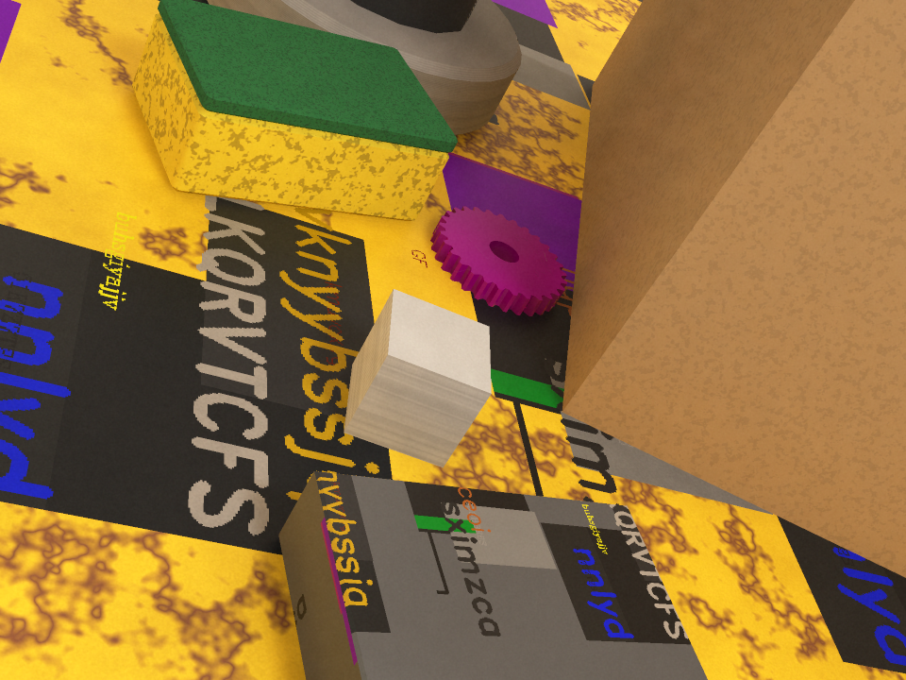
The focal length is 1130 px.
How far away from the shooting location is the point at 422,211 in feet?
1.421

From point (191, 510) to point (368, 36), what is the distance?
0.773 feet

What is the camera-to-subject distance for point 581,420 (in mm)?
376

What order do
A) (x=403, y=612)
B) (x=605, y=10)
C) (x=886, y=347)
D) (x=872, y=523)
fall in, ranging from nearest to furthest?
(x=403, y=612)
(x=886, y=347)
(x=872, y=523)
(x=605, y=10)

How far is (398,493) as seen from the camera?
27.2 cm

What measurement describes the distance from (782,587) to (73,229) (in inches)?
9.59

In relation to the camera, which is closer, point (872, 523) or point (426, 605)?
point (426, 605)

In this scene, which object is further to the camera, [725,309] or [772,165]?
[725,309]

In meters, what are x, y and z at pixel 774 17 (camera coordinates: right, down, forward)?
(0.100, -0.100, 0.352)

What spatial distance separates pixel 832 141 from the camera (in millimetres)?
312

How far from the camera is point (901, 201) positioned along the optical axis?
1.046 ft

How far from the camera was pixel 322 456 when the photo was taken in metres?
0.308

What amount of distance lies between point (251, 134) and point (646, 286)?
0.135m

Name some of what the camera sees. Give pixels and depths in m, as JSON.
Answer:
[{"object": "gear", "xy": [498, 261], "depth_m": 0.414}, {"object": "sponge", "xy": [287, 114], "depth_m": 0.363}]

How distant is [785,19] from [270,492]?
20.6 centimetres

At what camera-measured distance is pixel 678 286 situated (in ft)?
1.126

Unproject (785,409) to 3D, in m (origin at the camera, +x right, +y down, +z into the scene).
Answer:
(0.107, 0.022, 0.362)

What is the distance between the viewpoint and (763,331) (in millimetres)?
348
